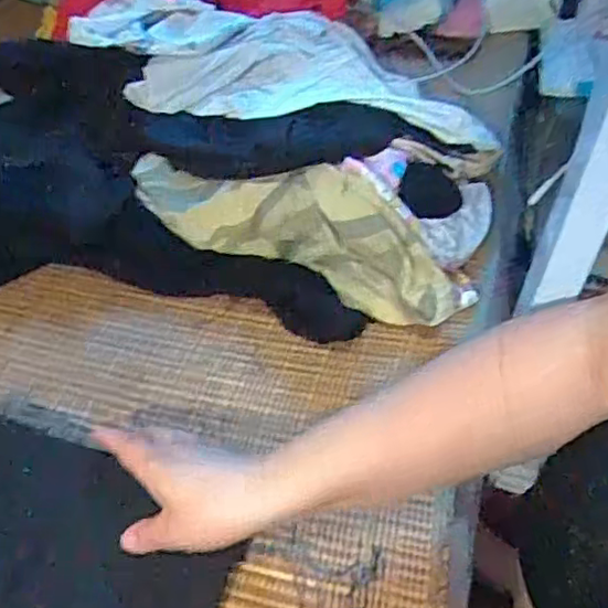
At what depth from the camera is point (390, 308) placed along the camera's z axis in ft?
1.857

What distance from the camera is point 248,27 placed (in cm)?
70.7

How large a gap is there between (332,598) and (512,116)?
0.550 metres

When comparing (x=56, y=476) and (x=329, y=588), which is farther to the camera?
(x=56, y=476)

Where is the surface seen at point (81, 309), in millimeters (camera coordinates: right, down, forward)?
(-195, 5, 589)

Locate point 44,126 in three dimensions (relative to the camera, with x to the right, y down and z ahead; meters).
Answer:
(-0.263, -0.180, 0.678)

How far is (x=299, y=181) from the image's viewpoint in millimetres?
562

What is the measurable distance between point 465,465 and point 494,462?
17 millimetres

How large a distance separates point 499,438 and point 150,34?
1.761ft

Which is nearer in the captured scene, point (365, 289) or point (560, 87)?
point (365, 289)

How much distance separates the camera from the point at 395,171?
57.7 cm

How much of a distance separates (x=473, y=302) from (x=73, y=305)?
342 millimetres

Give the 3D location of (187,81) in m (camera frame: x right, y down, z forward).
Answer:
(-0.118, -0.224, 0.680)

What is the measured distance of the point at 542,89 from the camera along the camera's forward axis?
0.770 m

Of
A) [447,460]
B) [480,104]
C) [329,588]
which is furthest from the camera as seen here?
[480,104]

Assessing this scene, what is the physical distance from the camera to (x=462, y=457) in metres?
0.387

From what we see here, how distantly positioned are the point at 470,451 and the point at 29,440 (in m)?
0.305

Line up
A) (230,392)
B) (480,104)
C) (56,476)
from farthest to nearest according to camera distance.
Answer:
(480,104), (230,392), (56,476)

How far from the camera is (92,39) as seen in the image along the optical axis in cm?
69.0

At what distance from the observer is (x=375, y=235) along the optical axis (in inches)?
21.67

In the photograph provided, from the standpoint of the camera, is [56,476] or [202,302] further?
[202,302]

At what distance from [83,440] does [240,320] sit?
16.1 centimetres

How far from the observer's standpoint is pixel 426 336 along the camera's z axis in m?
0.554
